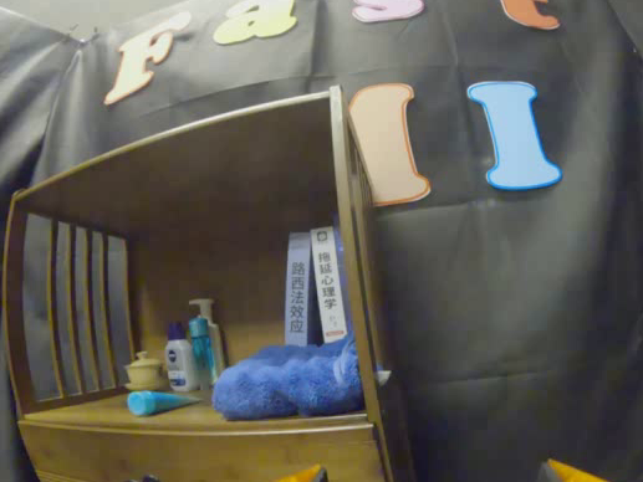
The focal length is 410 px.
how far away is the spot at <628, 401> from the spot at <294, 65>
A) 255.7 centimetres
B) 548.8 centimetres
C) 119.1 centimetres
C
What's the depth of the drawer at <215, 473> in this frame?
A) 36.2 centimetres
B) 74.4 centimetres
A
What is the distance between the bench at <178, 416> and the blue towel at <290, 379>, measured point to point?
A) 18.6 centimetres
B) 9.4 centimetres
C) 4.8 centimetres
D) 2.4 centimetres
A
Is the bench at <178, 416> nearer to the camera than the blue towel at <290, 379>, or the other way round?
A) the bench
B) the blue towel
B
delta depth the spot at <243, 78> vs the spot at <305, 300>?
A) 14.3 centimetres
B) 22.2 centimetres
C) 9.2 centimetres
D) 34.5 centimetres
D
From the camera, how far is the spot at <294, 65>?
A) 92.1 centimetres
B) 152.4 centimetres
A
